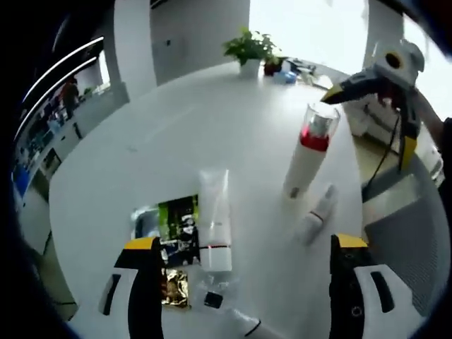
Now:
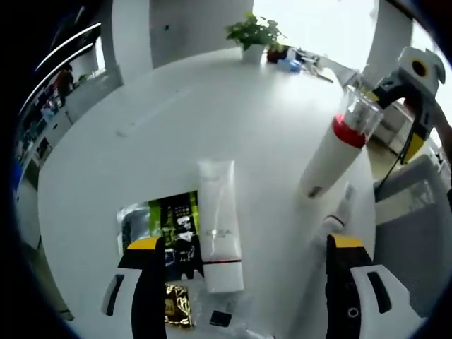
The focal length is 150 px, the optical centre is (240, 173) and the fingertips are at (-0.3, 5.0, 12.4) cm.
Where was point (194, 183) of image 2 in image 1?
[195, 189]
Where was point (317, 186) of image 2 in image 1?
[296, 187]
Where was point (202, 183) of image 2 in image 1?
[201, 188]
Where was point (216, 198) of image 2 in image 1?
[212, 199]
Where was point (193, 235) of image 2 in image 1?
[194, 229]
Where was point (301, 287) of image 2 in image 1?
[284, 275]
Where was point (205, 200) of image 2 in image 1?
[204, 201]
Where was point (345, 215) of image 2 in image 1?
[325, 212]
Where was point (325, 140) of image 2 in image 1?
[296, 148]
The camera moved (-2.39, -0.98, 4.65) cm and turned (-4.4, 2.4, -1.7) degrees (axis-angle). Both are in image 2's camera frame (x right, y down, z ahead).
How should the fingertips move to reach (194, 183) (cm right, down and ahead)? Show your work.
In image 1: (195, 189)
Lens distortion: small
Without the rotation = (195, 189) rotated by (4.4, -2.4, 1.7) degrees = (188, 176)
Parallax in y = 176 - 183 = -7 px, too small to triangulate
Depth ≈ 21.4 cm
Right of the camera ≈ -6.7 cm
Down from the camera ≈ 1.5 cm
Offset = (right, down, depth) - fingertips = (-6.7, 1.5, 21.4) - (-0.3, 5.0, 12.4) = (-6.4, -3.5, 9.0) cm
Between the fingers? no
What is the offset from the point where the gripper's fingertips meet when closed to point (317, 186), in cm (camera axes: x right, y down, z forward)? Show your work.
In image 1: (296, 187)
Lens distortion: too large to triangulate
Depth ≈ 17.3 cm
Right of the camera ≈ 9.9 cm
Down from the camera ≈ 1.6 cm
Offset = (right, down, depth) - fingertips = (9.9, 1.6, 17.3) - (-0.3, 5.0, 12.4) = (10.2, -3.4, 4.9) cm
Between the fingers? no
